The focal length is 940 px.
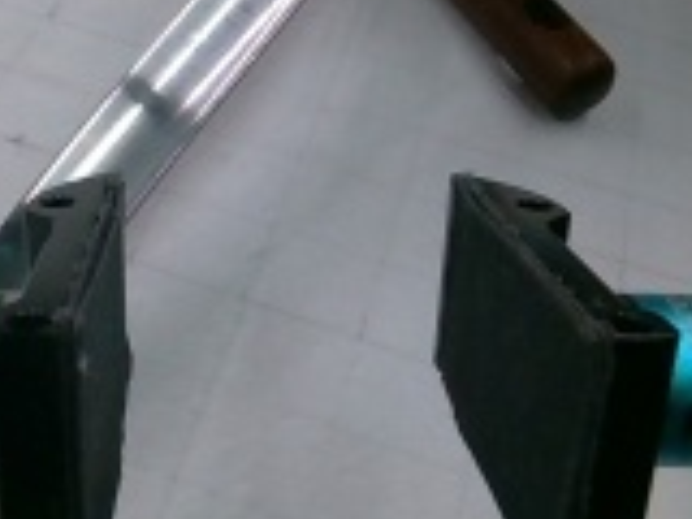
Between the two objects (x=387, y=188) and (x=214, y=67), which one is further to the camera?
(x=387, y=188)

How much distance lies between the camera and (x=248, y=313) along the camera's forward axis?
0.184m

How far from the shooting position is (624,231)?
216 millimetres

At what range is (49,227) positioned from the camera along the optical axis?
90 mm

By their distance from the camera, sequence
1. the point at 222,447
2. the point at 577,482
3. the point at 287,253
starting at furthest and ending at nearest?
the point at 287,253 > the point at 222,447 > the point at 577,482

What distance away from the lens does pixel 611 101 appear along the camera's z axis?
24.0cm

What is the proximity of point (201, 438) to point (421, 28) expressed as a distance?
0.127m

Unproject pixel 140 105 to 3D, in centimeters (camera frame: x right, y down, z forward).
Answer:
(-4.0, -2.9, 17.6)

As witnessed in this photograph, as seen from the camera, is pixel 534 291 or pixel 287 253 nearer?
pixel 534 291

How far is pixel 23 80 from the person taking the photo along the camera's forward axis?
20.8cm

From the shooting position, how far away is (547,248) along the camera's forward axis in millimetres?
91

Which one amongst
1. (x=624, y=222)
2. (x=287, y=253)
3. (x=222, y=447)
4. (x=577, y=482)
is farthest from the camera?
(x=624, y=222)

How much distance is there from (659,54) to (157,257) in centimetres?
14.5

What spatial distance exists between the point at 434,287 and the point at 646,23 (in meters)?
0.111

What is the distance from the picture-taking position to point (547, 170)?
0.222 m

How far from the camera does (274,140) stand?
212 millimetres

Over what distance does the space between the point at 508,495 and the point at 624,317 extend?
2.4 cm

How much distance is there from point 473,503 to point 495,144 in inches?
3.44

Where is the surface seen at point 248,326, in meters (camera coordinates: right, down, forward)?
(-0.019, 0.013, 0.183)

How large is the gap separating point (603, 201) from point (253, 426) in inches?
3.85

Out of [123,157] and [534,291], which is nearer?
[534,291]

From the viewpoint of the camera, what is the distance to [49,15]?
8.75 inches

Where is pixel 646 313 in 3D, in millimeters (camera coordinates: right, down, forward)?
(23, 4, 79)
